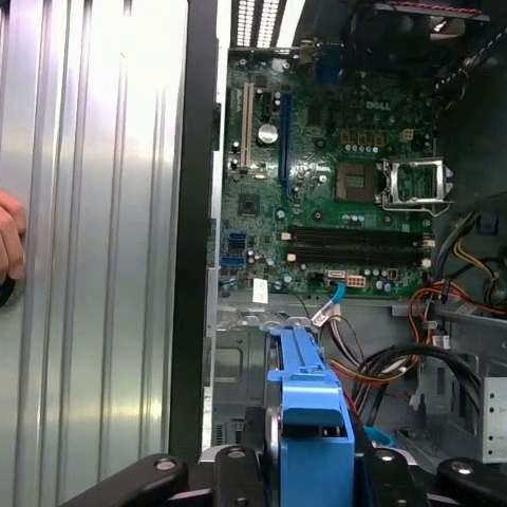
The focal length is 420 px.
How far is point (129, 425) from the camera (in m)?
0.421
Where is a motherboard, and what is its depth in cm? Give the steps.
Pixel: (315, 132)
Endpoints: (326, 293), (339, 60)
Size in the image = sqrt((339 - 326)^2 + (293 - 60)^2) = 233 px
Actual size: about 23.9 cm
Distance from the camera = focal length * actual size / size in the image = 420 * 23.9 / 233 = 43.1 cm
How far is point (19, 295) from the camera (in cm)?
41.2
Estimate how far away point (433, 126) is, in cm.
45.2
